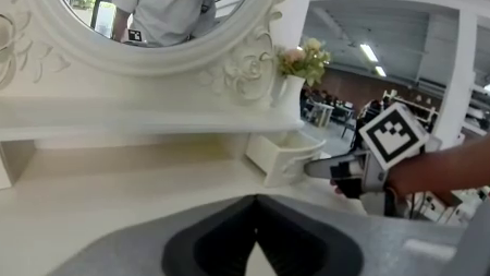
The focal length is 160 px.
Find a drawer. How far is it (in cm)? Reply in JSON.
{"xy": [281, 155], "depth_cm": 26.1}
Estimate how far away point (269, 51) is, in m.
0.417
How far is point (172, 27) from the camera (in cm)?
27.9
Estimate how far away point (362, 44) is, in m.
3.183
